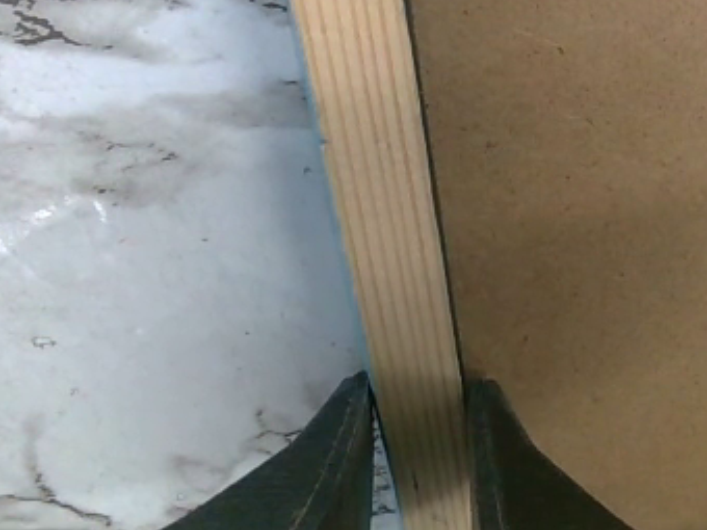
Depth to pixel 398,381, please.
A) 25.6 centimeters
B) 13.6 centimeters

B) 13.6 centimeters

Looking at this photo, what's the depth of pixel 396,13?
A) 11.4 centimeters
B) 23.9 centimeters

A) 11.4 centimeters

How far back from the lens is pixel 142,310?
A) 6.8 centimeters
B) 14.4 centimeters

B) 14.4 centimeters

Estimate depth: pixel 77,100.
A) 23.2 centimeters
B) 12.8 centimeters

B) 12.8 centimeters

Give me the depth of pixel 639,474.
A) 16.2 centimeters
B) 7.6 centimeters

A) 16.2 centimeters

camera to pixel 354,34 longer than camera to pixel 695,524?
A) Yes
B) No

B) No

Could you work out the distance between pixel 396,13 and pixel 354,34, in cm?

0.6 centimeters

